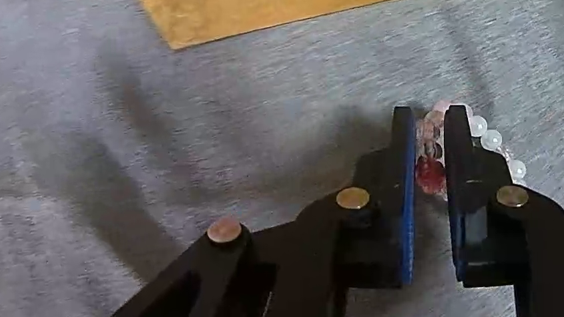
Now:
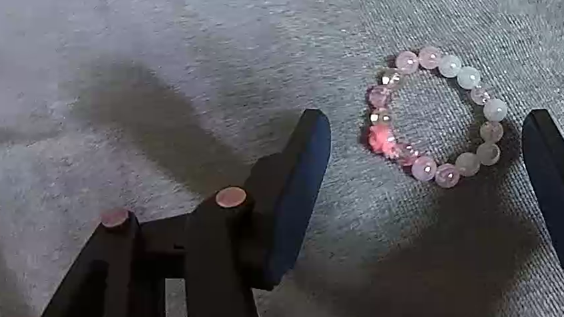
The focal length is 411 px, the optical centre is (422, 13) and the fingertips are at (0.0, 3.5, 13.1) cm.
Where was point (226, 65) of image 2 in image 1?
[172, 158]
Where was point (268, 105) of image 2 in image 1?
[208, 207]
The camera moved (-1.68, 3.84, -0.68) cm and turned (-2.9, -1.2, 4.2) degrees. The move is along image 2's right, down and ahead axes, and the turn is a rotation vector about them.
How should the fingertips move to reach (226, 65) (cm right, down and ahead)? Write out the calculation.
Same point in image 1: (172, 158)
Lens distortion: too large to triangulate
Depth ≈ 14.7 cm
Right of the camera ≈ -7.7 cm
Down from the camera ≈ 2.0 cm
Offset = (right, down, depth) - fingertips = (-7.7, 2.0, 14.7) - (0.0, 3.5, 13.1) = (-7.7, -1.5, 1.6) cm
Would the fingertips close on that exact spot? no
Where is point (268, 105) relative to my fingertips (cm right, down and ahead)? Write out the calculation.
Same point in image 1: (208, 207)
Lens distortion: too large to triangulate
Depth ≈ 13.8 cm
Right of the camera ≈ -5.6 cm
Down from the camera ≈ 3.3 cm
Offset = (right, down, depth) - fingertips = (-5.6, 3.3, 13.8) - (0.0, 3.5, 13.1) = (-5.6, -0.2, 0.7) cm
Would the fingertips close on that exact spot? no
